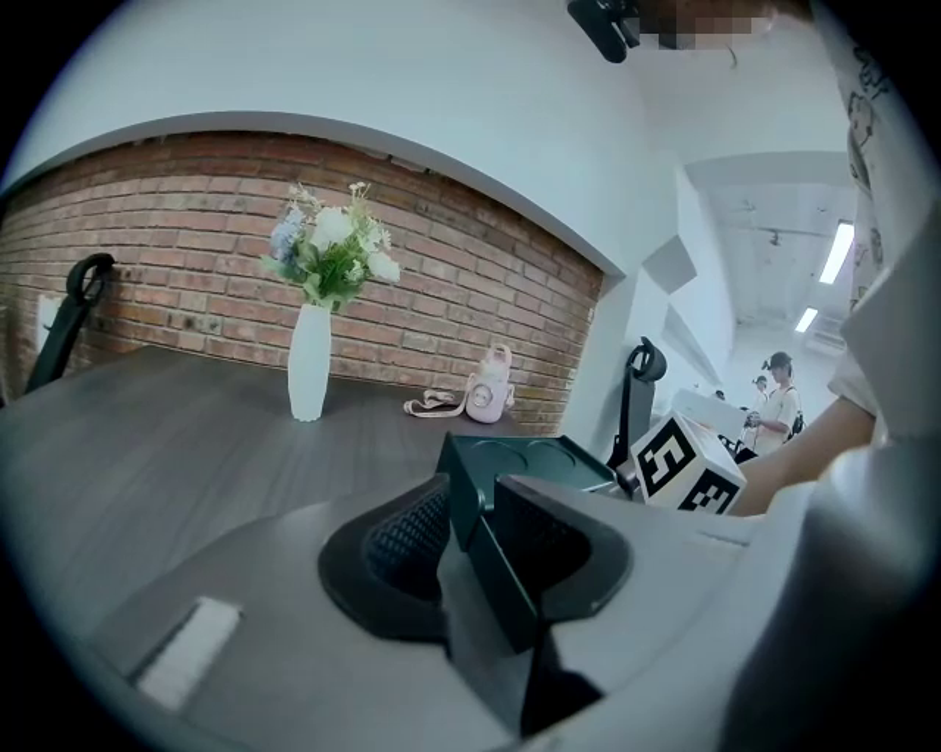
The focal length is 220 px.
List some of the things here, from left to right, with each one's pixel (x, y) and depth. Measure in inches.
- white vase: [309, 357], 13.0 in
- flower bouquet: [330, 251], 10.5 in

